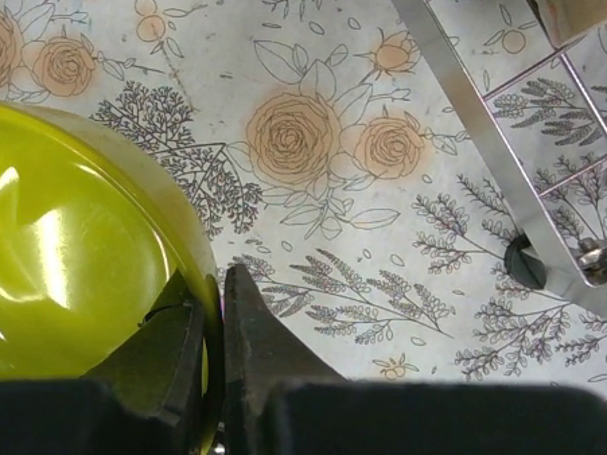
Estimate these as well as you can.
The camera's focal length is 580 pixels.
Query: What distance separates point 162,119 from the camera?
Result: Around 248mm
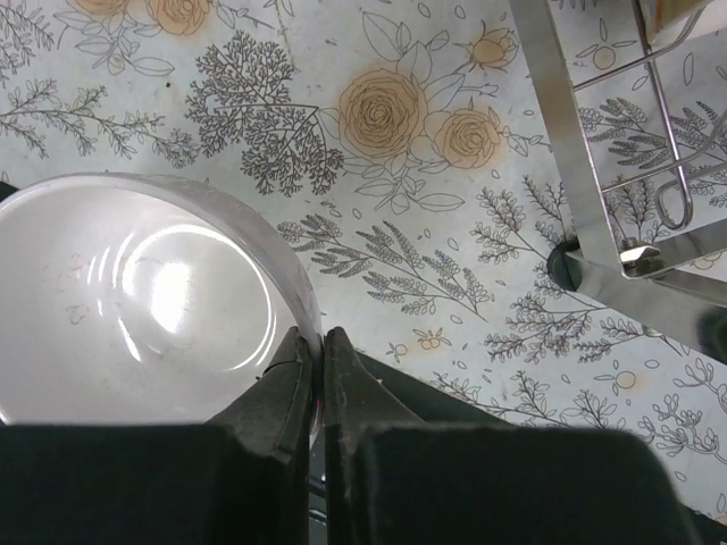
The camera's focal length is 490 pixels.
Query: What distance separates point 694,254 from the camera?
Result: Around 162mm
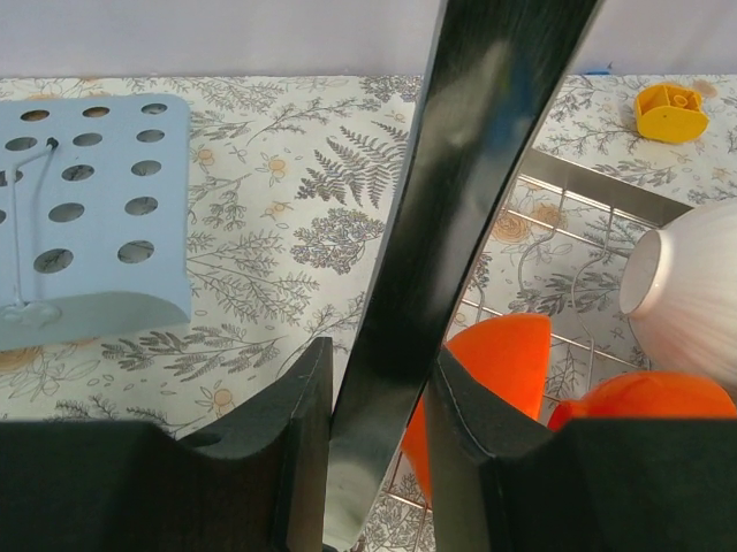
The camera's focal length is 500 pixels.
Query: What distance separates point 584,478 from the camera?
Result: Around 34mm
